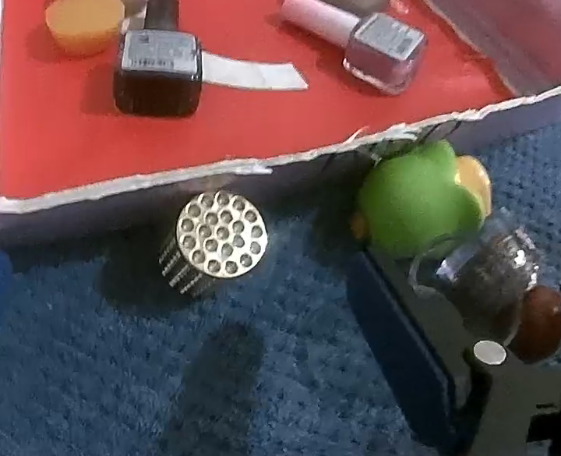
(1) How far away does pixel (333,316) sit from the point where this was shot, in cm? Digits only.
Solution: 15.6
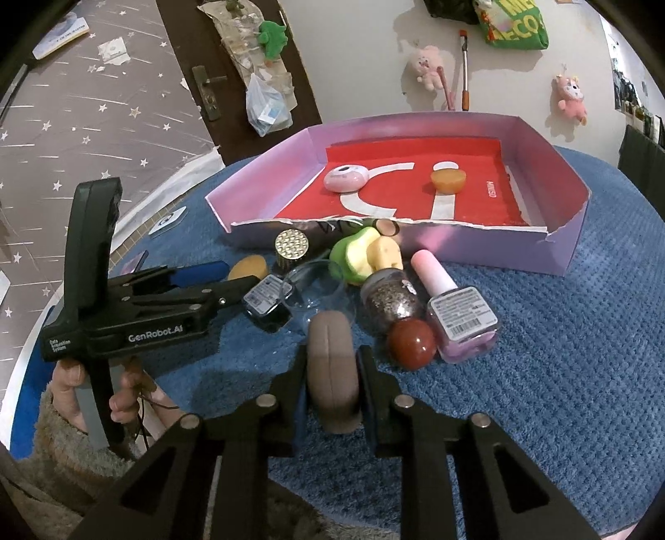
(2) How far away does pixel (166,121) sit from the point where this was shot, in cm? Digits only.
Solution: 54.4
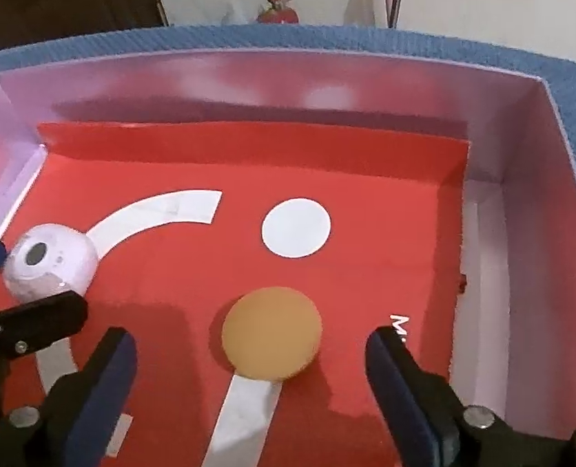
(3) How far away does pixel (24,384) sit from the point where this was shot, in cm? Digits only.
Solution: 16.5
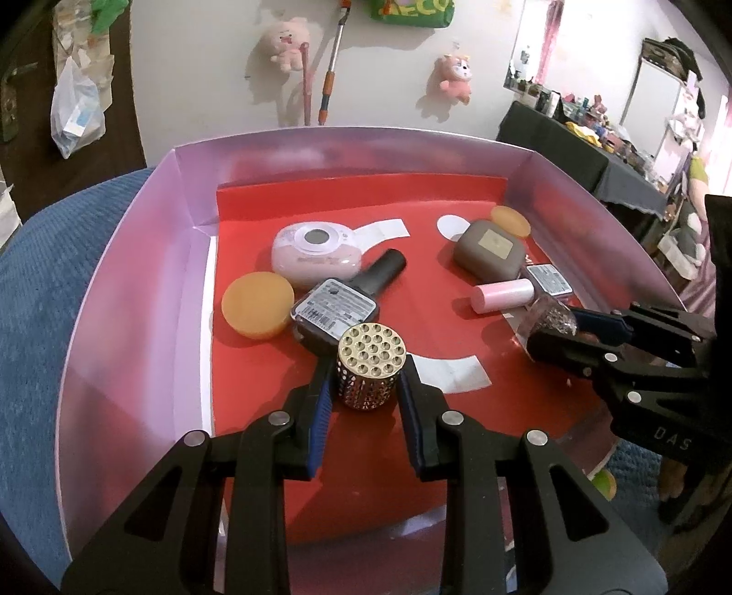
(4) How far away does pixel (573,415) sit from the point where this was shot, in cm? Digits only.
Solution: 11.9
